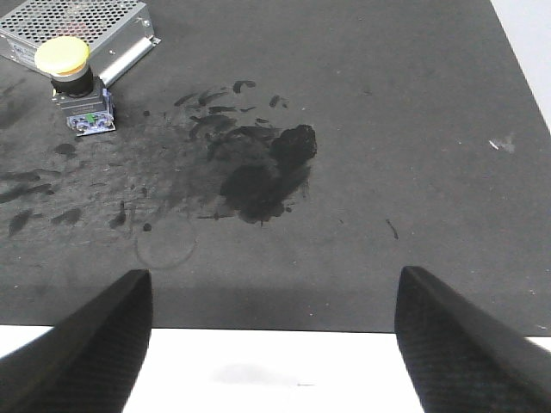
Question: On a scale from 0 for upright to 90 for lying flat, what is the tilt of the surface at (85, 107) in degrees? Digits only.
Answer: 0

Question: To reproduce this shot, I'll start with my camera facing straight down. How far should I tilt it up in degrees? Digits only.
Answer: 32

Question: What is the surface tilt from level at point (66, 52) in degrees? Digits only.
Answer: 9

